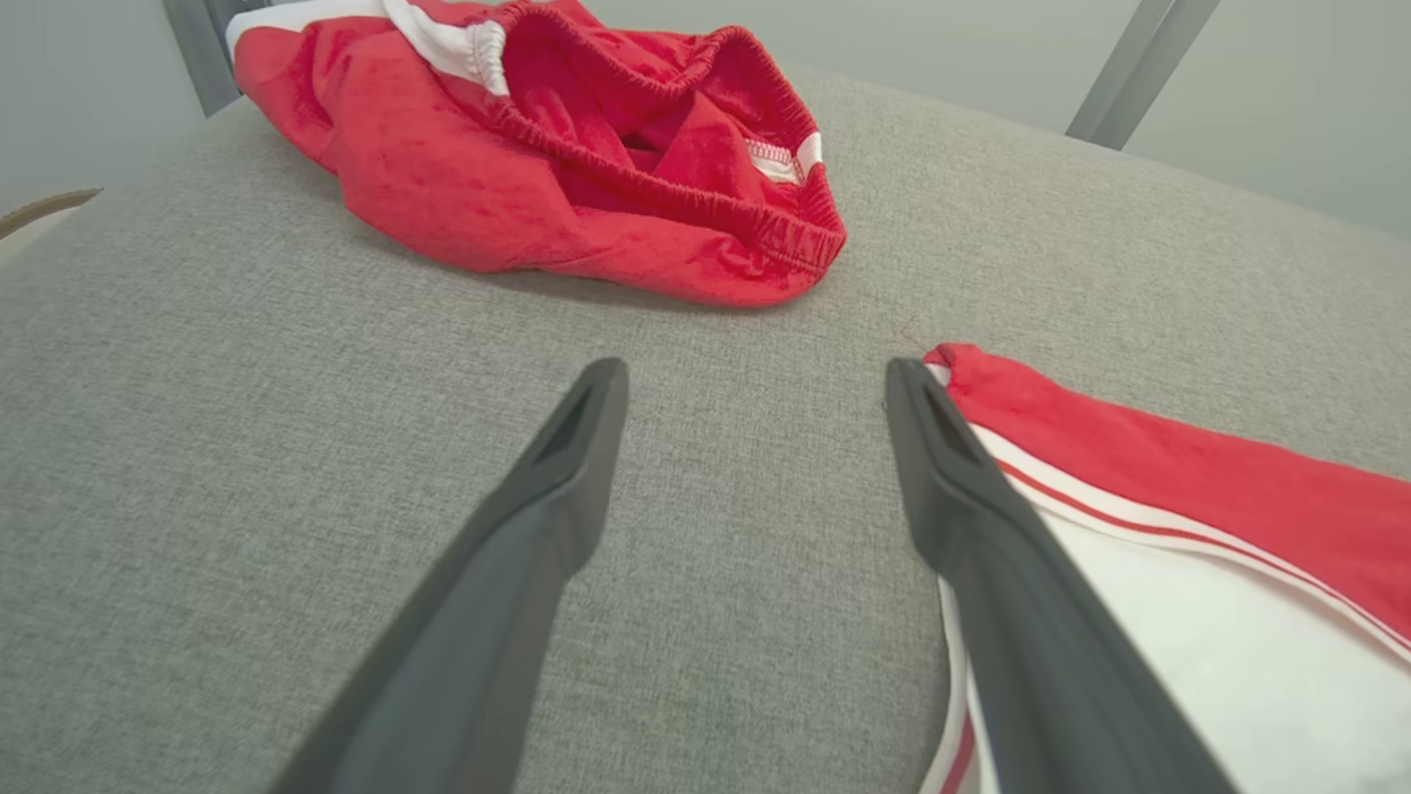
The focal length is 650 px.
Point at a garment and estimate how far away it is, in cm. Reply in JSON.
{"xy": [544, 142], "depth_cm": 22.7}
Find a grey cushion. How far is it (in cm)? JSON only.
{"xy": [216, 412], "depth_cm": 18.4}
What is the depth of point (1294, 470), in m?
0.22
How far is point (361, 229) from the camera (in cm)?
24.1
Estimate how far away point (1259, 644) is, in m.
0.17
